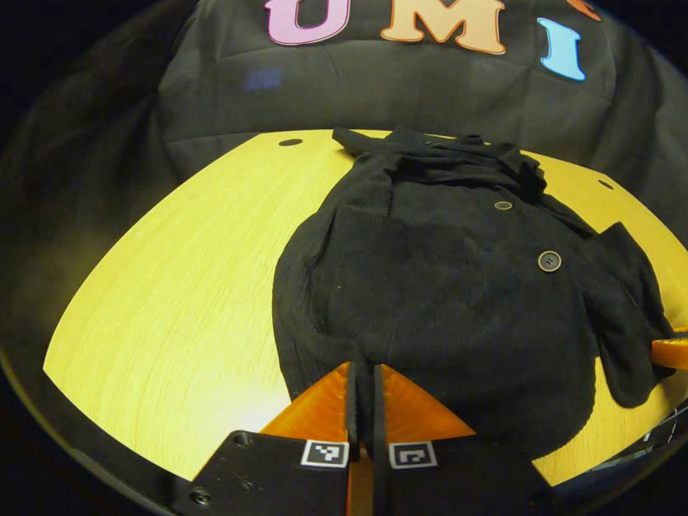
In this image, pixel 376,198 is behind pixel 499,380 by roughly 0.131 m.
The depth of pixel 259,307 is 0.174 m.
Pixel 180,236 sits 0.247 m from the camera.
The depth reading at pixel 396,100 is 0.579 m.
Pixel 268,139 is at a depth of 0.524 m.
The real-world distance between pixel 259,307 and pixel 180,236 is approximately 0.155 m.
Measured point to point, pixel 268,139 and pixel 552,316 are 0.615 m apart.
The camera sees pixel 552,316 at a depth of 0.128 m.
